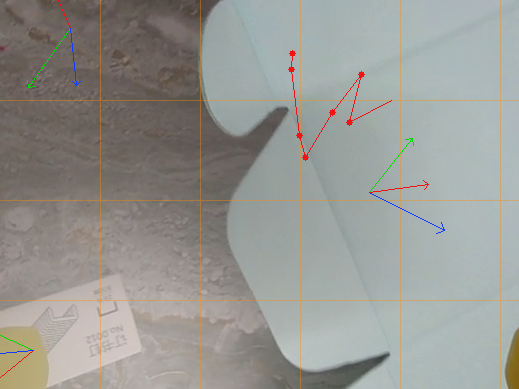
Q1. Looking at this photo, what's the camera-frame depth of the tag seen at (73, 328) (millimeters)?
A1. Approximately 171 mm.

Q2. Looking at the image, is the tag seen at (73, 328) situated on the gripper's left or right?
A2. The tag seen at (73, 328)? left.

